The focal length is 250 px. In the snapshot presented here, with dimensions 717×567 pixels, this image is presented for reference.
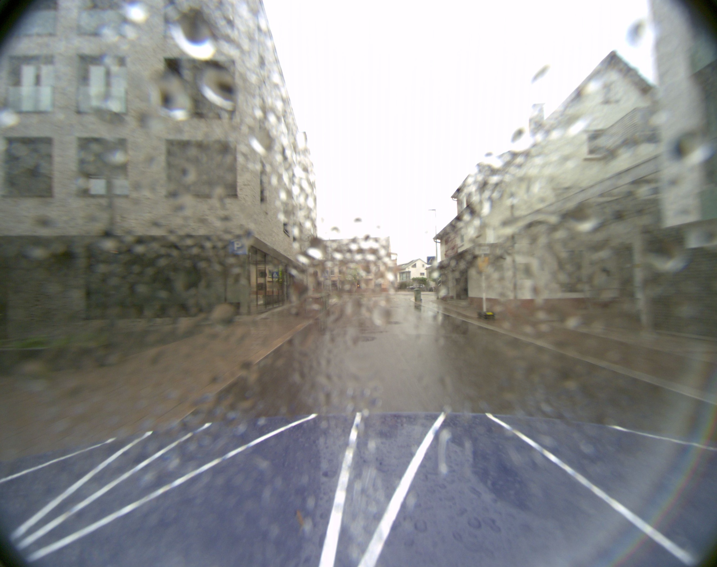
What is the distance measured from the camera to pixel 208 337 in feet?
27.6

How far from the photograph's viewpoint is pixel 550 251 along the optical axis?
1043 centimetres

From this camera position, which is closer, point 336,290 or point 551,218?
point 551,218

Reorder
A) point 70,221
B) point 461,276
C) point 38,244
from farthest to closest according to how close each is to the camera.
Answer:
point 461,276 > point 38,244 > point 70,221

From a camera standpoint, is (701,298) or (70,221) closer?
(701,298)

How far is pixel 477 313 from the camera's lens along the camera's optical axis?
12.9 metres

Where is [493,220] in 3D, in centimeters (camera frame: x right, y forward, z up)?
(635, 1193, 312)

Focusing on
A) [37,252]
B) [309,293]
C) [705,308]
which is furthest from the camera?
[309,293]

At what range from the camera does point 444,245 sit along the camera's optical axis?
2095 cm

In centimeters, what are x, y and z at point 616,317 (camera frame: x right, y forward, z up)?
(929, 911, -111)

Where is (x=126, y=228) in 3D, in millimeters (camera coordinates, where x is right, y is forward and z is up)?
(-9230, 9930, 2278)

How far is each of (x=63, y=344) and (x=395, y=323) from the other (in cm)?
910

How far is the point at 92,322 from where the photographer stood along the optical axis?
38.7ft

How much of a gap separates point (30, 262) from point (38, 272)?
2.00 ft

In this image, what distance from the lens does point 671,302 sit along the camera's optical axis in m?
8.21

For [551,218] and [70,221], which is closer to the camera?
[551,218]

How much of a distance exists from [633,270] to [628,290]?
4.03ft

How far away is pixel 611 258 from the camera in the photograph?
10256 millimetres

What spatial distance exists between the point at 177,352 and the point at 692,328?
1488 cm

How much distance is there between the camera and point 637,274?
916 cm

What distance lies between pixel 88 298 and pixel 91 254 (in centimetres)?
211

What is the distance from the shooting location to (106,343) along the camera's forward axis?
15.9 feet

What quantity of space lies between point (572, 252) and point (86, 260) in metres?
21.7
